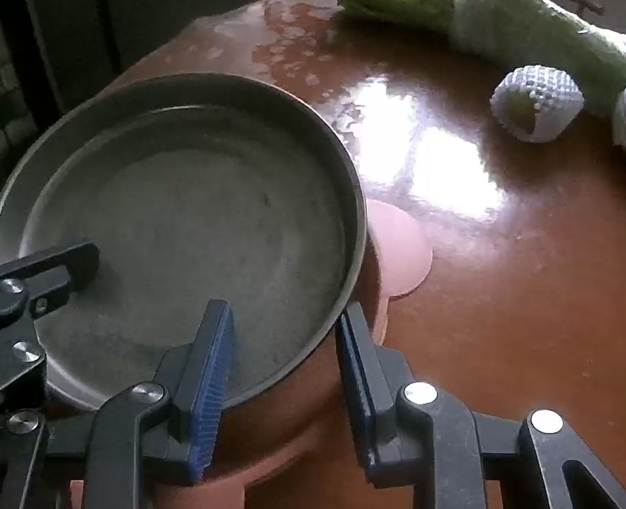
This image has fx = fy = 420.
Prompt: What's nearer the camera in this picture, the surface at x=279, y=301 or the surface at x=389, y=118? Answer in a sentence.
Response: Of the surface at x=279, y=301 and the surface at x=389, y=118, the shallower in depth is the surface at x=279, y=301.

Prompt: I want to know how far the surface at x=397, y=155 is from the camera. Roughly is fine. Answer in a sentence.
Response: Measured from the camera, the surface at x=397, y=155 is 243 mm away.

Prompt: Need depth of the pink bowl at x=390, y=250 from the camera. Roughly is fine. Answer in a sentence.
Response: From the lens, the pink bowl at x=390, y=250 is about 154 mm away.

Prompt: Which of the surface at x=351, y=451 and the surface at x=454, y=159 is at the greater distance from the camera? Answer in a sentence.
Response: When the surface at x=351, y=451 and the surface at x=454, y=159 are compared by camera distance, the farther is the surface at x=454, y=159.

